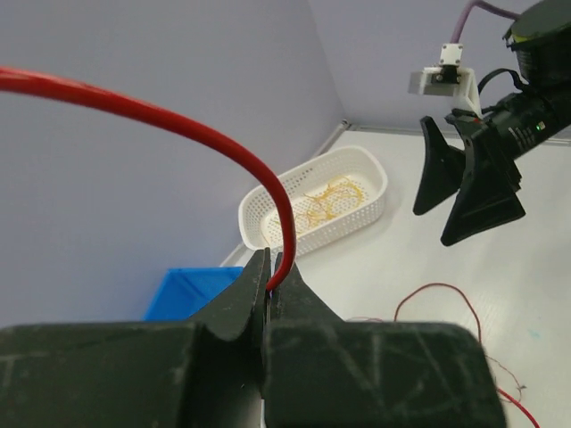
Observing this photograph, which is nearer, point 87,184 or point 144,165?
point 87,184

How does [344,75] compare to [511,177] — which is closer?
[511,177]

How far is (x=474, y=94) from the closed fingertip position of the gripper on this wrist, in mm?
306

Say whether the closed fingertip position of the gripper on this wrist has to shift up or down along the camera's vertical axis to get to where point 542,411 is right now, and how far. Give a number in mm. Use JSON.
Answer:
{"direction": "down", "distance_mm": 245}

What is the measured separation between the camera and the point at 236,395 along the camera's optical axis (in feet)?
0.194

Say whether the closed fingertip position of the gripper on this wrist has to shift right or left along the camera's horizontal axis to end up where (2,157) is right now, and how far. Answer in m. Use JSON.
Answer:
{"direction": "left", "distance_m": 0.437}

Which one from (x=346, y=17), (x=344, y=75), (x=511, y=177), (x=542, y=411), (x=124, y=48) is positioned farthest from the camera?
(x=344, y=75)

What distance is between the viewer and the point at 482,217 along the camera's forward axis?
35.1 cm

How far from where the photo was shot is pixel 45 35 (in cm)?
53.8

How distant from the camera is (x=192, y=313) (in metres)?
0.827

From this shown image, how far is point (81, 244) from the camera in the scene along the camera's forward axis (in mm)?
654

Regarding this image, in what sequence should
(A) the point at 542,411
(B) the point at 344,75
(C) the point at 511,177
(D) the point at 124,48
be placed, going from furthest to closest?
(B) the point at 344,75 → (D) the point at 124,48 → (A) the point at 542,411 → (C) the point at 511,177

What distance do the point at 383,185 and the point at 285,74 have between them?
16.51 inches

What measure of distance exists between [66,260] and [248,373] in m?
0.713

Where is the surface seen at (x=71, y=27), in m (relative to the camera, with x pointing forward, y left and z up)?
(0.560, 0.351, 0.312)

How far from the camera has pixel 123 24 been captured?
2.017 ft

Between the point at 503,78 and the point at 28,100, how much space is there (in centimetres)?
92.9

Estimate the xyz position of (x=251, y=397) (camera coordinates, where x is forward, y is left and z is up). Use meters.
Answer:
(0.065, 0.007, -0.033)

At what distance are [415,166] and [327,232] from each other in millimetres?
306

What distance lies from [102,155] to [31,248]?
0.657 ft

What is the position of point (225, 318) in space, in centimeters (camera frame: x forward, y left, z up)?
(7.7, 1.4, -2.2)

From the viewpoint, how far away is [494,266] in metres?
0.626

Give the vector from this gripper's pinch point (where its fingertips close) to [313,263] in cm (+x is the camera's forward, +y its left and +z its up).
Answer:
(64.1, -6.3, -8.4)

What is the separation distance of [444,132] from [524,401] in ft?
2.171

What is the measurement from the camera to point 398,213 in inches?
31.20

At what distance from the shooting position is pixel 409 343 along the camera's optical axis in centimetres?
3.2

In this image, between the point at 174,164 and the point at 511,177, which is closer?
the point at 511,177
